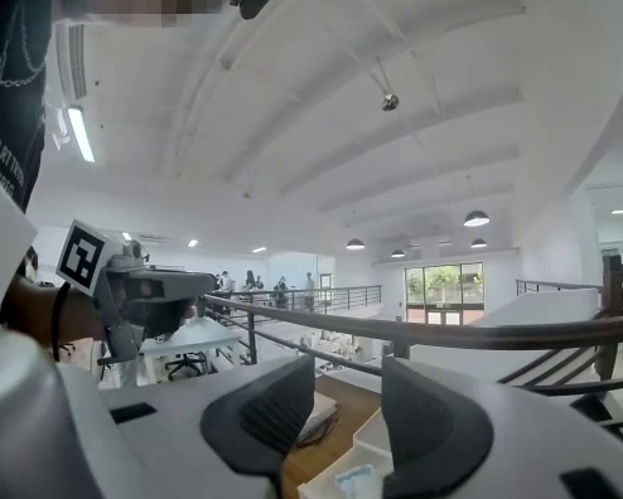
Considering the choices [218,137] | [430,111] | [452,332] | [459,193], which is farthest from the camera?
[459,193]

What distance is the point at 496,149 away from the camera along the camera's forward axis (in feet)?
8.515

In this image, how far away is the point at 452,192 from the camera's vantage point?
4.383m

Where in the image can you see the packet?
[352, 489]

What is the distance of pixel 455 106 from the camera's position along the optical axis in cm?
215.6

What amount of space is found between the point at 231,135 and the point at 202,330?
3292mm

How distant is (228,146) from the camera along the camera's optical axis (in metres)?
3.574

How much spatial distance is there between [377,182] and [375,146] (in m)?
1.621

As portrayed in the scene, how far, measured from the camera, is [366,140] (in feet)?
11.333

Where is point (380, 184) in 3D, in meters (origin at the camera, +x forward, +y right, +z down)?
(4.885, 1.836, -1.819)

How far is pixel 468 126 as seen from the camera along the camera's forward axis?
2.369 m

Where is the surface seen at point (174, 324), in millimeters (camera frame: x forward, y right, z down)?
(237, -197, 101)

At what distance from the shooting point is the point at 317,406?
556mm

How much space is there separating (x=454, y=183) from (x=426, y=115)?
2381mm

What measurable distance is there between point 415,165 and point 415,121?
1.419 m

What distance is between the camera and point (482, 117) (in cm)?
208.1

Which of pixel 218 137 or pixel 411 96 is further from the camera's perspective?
pixel 218 137

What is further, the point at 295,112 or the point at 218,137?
the point at 218,137
